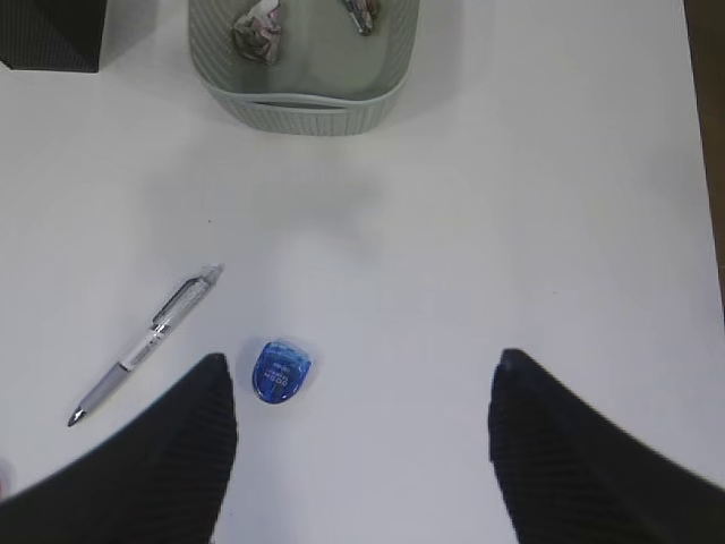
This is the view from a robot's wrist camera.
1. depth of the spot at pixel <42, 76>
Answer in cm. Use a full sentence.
The camera sees the spot at pixel <42, 76> at a depth of 45.3 cm.
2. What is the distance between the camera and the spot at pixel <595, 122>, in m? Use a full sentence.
Seen from the camera, the spot at pixel <595, 122> lies at a depth of 0.457 m.
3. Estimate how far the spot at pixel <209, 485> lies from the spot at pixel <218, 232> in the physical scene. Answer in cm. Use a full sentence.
The vector from the spot at pixel <218, 232> to the spot at pixel <209, 485> has a length of 34.7 cm.
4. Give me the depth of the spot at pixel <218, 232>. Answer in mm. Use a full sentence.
The spot at pixel <218, 232> appears at a camera distance of 433 mm.
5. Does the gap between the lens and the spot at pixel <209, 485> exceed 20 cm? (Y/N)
N
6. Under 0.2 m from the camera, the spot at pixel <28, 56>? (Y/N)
N
